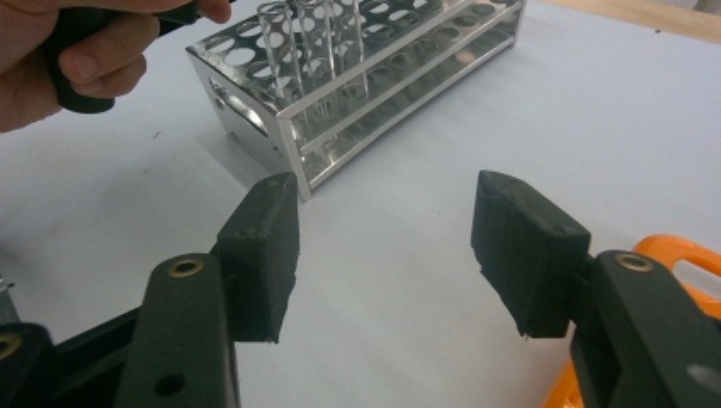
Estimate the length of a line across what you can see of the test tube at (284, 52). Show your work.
Real size: about 1.5 cm
Edges: (268, 56), (296, 50)
Size in the image = sqrt((296 - 268)^2 + (56 - 50)^2) = 29 px
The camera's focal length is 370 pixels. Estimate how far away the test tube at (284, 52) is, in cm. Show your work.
Distance from the camera = focal length * real size / size in the image = 370 * 1.5 / 29 = 19.1 cm
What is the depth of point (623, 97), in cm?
27.8
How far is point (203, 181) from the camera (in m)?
0.264
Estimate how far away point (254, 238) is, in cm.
7.3
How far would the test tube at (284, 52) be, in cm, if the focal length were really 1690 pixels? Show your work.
Distance from the camera = focal length * real size / size in the image = 1690 * 1.5 / 29 = 87.4 cm
